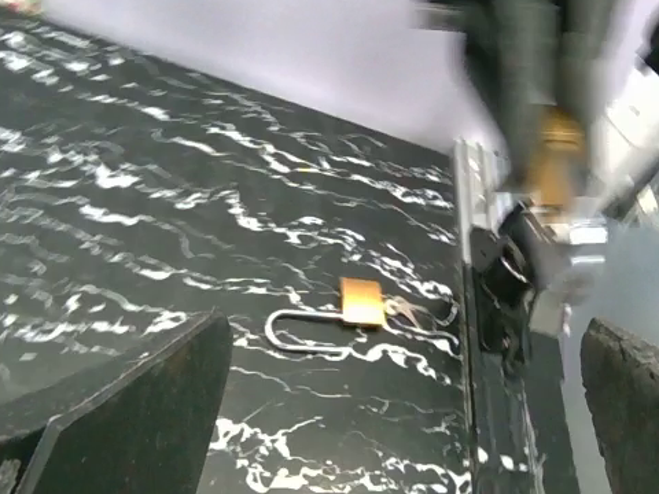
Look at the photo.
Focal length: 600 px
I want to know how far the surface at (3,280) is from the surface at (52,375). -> 10.4cm
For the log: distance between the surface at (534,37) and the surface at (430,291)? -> 55.6cm
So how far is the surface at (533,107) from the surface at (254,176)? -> 59.4cm
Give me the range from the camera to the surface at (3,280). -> 56.4cm
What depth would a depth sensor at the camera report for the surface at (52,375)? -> 52.4cm
